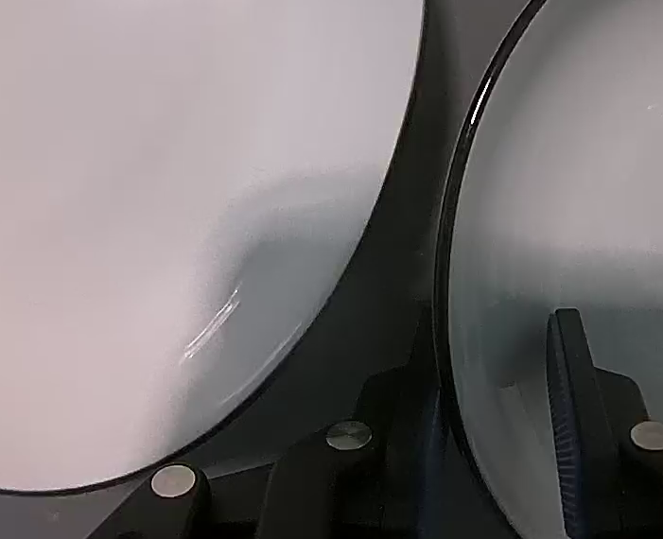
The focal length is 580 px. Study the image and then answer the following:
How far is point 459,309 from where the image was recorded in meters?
0.111

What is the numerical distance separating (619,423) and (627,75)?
0.253 feet

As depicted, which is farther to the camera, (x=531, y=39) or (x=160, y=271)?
(x=160, y=271)

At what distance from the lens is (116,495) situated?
0.135 metres

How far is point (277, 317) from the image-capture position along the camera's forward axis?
0.339 feet

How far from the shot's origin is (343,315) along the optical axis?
0.426 feet

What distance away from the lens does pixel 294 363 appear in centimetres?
13.2

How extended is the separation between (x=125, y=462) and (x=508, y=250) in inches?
3.54

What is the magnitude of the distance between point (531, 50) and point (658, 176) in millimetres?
50

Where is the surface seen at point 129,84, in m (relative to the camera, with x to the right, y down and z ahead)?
(-0.044, -0.036, 0.114)

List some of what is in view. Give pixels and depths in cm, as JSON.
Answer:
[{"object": "large plate", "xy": [64, 46], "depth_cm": 11.2}]

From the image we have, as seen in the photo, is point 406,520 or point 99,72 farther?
point 99,72

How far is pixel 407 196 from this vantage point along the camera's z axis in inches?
4.93

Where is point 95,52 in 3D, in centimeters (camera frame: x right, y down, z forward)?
(-5.3, -4.2, 11.2)

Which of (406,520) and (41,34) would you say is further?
(41,34)

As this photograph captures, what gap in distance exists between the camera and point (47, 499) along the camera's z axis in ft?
0.447

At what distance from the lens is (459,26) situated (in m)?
0.118

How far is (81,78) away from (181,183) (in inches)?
1.29
